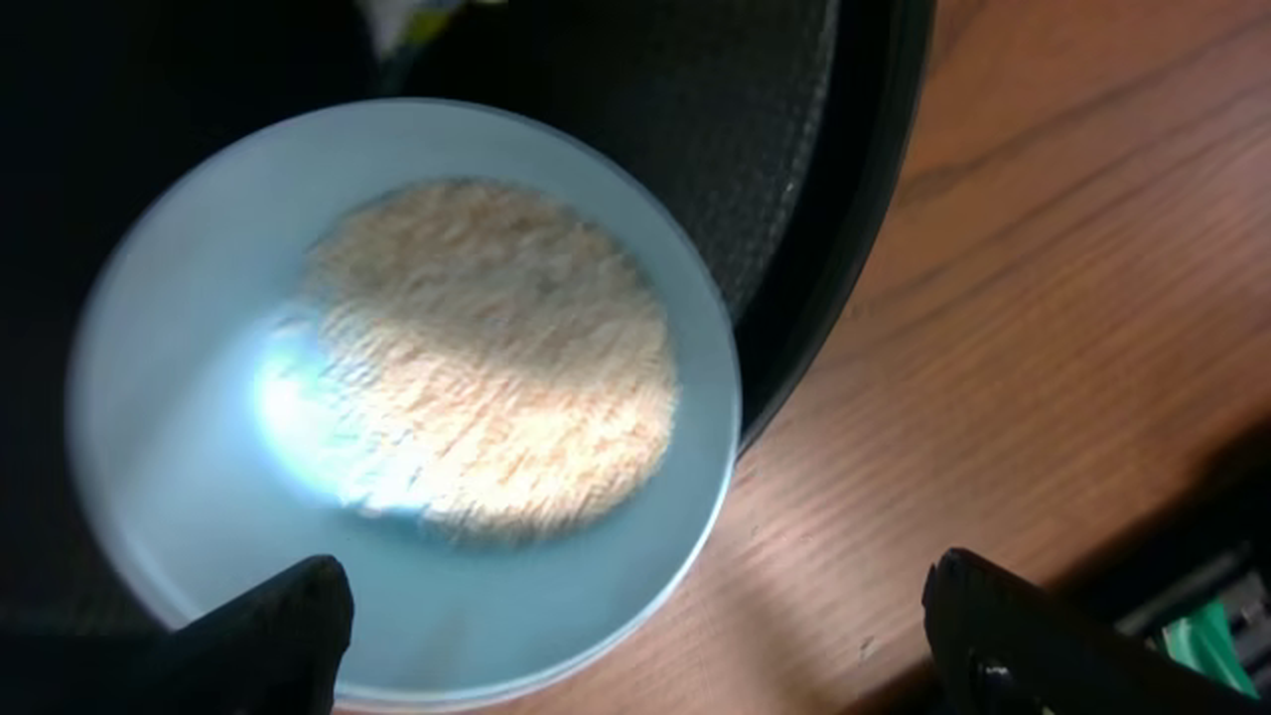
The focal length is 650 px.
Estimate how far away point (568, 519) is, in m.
0.16
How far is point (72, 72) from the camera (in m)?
0.14
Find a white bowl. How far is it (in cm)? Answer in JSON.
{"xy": [398, 398], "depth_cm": 15.5}
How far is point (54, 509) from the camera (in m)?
0.16
